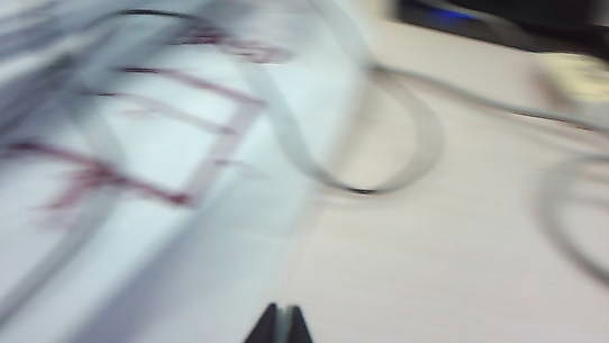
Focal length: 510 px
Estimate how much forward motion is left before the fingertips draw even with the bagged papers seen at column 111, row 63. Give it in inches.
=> ~8.4 in
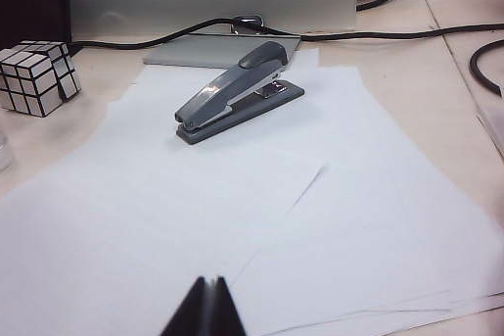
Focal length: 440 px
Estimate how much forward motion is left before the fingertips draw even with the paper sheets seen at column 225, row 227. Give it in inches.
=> ~6.1 in
